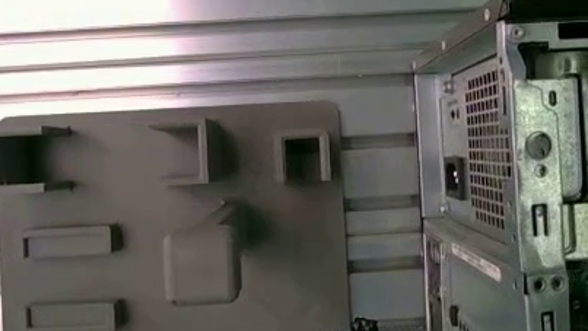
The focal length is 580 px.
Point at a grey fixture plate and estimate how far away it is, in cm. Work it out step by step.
Position in the image: (280, 215)
Endpoints: (0, 285), (345, 263)
Apparent size = √((345 − 0)² + (285 − 263)²) = 346 px
Actual size ≈ 21.8 cm
Depth = focal length × actual size ÷ apparent size = 580 × 21.8 ÷ 346 = 36.5 cm
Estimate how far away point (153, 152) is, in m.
0.365
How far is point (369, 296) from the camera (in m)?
0.372
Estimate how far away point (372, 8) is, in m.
0.378
